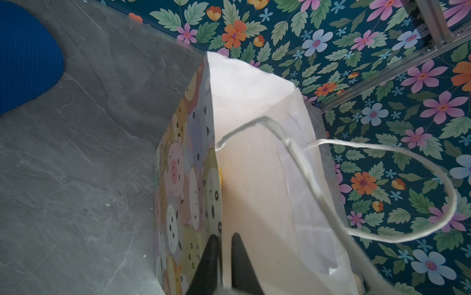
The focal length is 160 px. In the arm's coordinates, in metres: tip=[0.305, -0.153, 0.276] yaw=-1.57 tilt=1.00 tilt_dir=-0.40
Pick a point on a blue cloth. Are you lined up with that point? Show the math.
Blue cloth: at (32, 58)
Spot straight below the gripper: (196, 239)
Gap right in the picture: about -0.222 m
Gap up in the picture: about 0.241 m
Picture right, in the arm's axes = (cos(yaw), sin(yaw)) = (cos(-1.57), sin(-1.57)) = (0.001, -1.000)
Picture up, in the arm's axes = (-sin(yaw), cos(yaw)) = (1.000, 0.001)
Move = gap right * picture right + gap up * picture up = -0.222 * (0.001, -1.000) + 0.241 * (1.000, 0.001) = (0.241, 0.222) m
Target = tip + move = (0.305, -0.153) + (0.241, 0.222) = (0.546, 0.069) m
Distance to move = sqrt(0.241^2 + 0.222^2) = 0.328 m
Lined up (within 0.02 m)? 0.328 >= 0.02, so no
